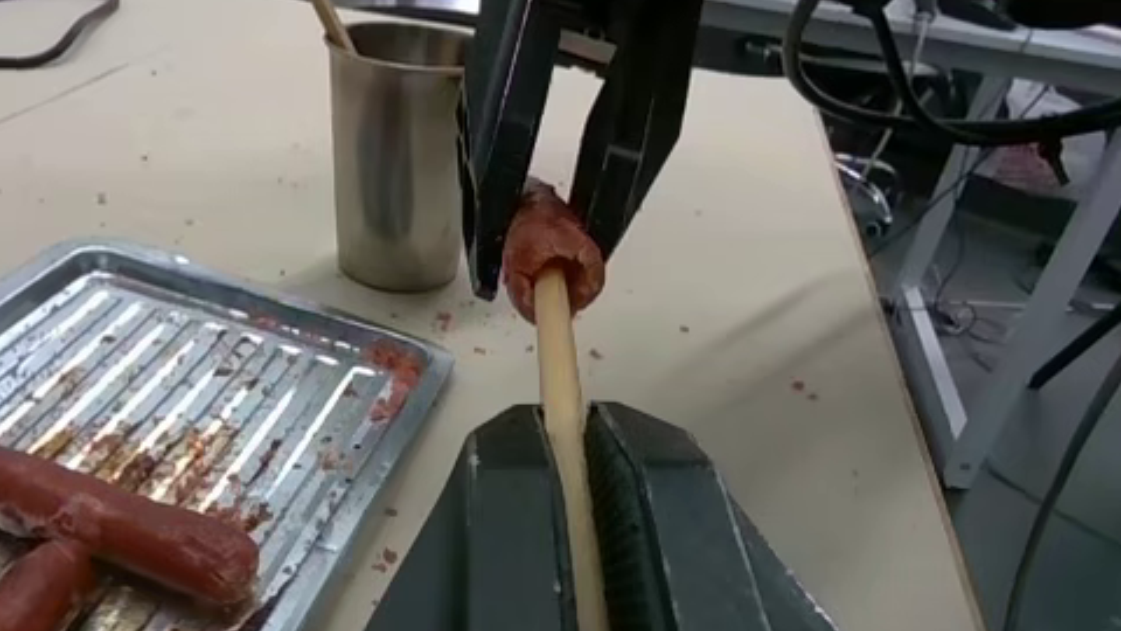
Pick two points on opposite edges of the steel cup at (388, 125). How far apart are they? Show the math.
True span: about 10.0 cm
Endpoints: (385, 290), (391, 24)
Apparent span = sqrt((391 - 385)^2 + (290 - 24)^2) = 266 px
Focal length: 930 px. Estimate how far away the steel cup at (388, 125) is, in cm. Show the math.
Distance = focal length * true span / apparent span = 930 * 10.0 / 266 = 35.0 cm
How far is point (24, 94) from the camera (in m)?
0.508
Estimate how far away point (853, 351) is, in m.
0.351
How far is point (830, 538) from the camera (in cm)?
26.1
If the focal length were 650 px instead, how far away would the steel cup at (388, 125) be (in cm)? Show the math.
Distance = focal length * true span / apparent span = 650 * 10.0 / 266 = 24.4 cm
